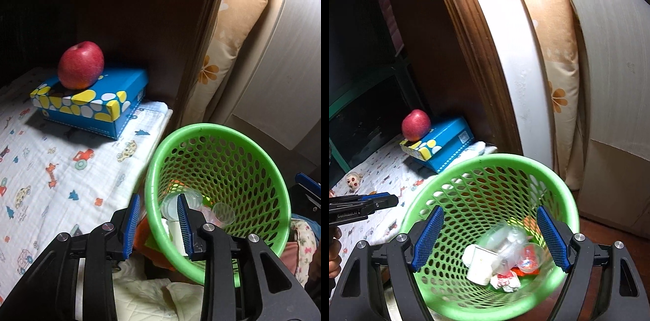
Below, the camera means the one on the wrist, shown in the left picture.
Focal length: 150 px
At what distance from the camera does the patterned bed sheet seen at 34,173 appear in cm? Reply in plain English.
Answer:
From where the picture was taken, the patterned bed sheet seen at 34,173 is about 21 cm away.
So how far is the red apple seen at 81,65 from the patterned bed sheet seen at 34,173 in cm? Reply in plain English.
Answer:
The actual distance between the red apple seen at 81,65 and the patterned bed sheet seen at 34,173 is close to 21 cm.
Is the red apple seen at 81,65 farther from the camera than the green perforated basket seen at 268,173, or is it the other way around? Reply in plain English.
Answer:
Measured from the camera, the farther of the red apple seen at 81,65 and the green perforated basket seen at 268,173 is the green perforated basket.
